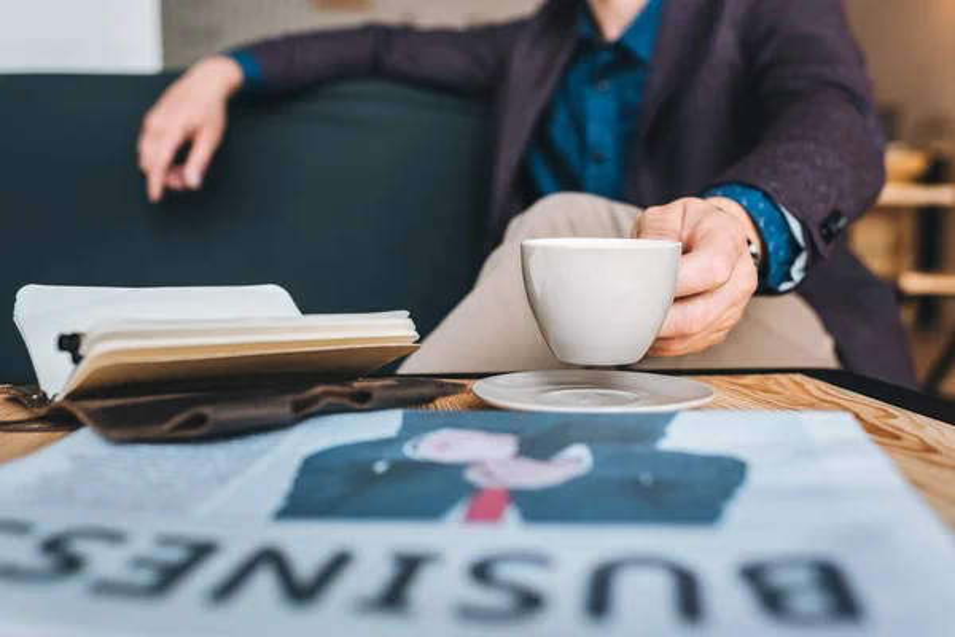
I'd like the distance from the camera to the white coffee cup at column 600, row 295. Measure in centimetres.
Relative to the camera, the white coffee cup at column 600, row 295 sits at a depth of 74.9 cm.
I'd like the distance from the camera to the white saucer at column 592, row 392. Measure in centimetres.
Relative to the camera, the white saucer at column 592, row 392 sits at a depth of 79.8 cm.
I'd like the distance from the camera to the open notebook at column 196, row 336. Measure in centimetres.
Relative to the camera, the open notebook at column 196, row 336 sits at a depth of 72.4 cm.
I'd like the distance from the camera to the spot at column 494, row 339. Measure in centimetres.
Relative to the camera, the spot at column 494, row 339 sits at a depth of 107.6 cm.
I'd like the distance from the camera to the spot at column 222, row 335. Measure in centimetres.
Relative to the camera, the spot at column 222, row 335 sits at a depth of 73.1 cm.
